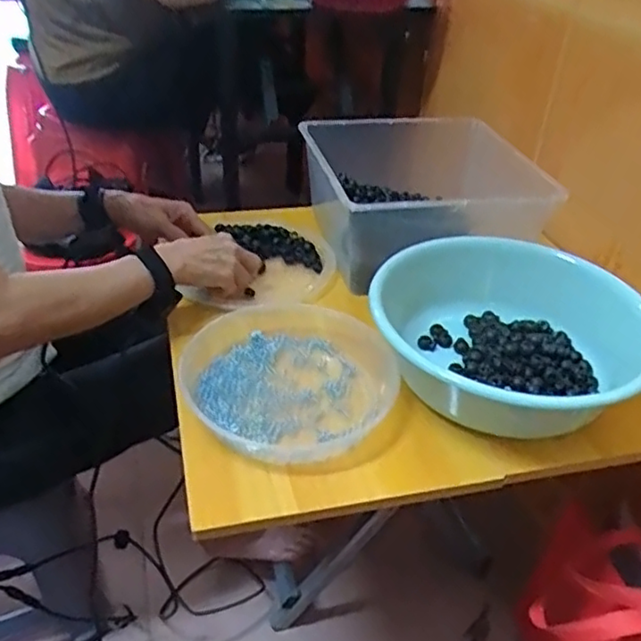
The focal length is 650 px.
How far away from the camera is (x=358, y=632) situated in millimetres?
1025

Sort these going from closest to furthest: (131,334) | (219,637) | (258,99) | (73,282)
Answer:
(73,282) < (131,334) < (219,637) < (258,99)

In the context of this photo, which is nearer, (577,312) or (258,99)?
(577,312)

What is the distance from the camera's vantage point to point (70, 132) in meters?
1.076

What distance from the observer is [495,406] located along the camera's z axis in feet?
2.190

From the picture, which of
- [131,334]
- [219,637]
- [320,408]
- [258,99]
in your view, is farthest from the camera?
[258,99]

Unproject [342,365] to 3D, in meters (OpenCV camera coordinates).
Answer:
(0.024, 0.050, 0.724)

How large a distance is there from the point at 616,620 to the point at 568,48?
0.679m

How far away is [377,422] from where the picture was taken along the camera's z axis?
64.4cm

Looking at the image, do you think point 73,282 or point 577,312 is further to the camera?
point 577,312

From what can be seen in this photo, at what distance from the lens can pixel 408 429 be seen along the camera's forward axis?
0.665m

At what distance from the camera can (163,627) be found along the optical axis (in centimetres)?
94.8

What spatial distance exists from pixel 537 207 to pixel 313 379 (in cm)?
34.8

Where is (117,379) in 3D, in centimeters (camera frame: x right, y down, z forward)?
(-23.9, 7.0, 76.7)

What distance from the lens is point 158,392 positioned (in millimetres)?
797

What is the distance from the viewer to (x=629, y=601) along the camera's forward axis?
73.1cm

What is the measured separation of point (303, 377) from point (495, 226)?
297 mm

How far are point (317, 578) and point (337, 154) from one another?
597mm

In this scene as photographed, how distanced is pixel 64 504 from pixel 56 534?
0.035 m

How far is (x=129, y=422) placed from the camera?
79.5 centimetres

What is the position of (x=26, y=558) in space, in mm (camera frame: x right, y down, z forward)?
(-345, 279, 765)

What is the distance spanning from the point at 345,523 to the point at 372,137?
0.540 m

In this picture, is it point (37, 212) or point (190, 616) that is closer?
point (37, 212)
